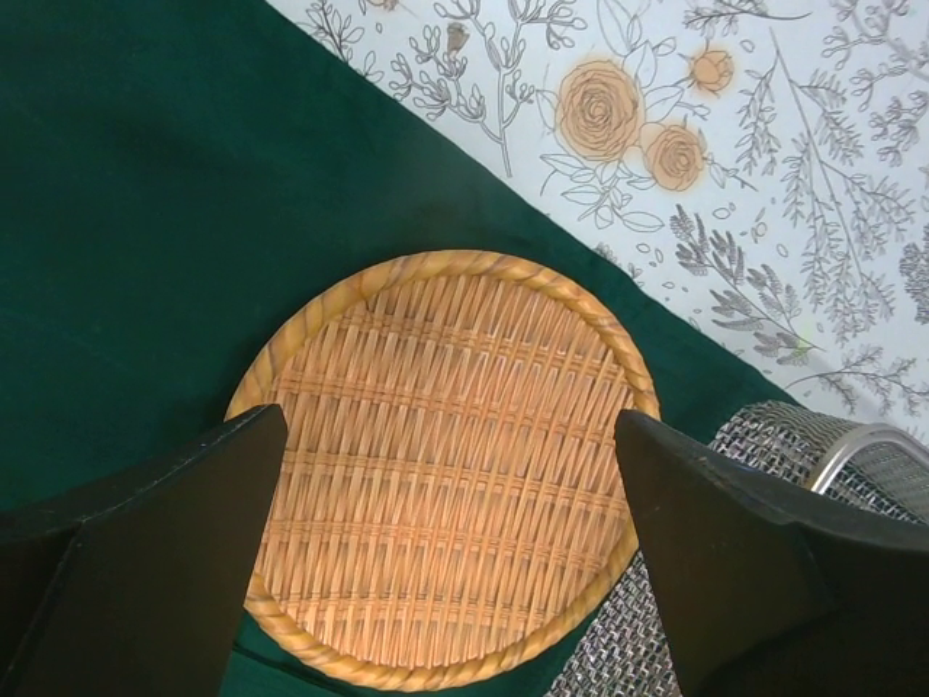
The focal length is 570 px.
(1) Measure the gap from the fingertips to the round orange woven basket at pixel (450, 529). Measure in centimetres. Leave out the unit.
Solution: 9.8
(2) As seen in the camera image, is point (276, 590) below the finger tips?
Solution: yes
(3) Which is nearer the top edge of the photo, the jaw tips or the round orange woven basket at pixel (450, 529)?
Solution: the jaw tips
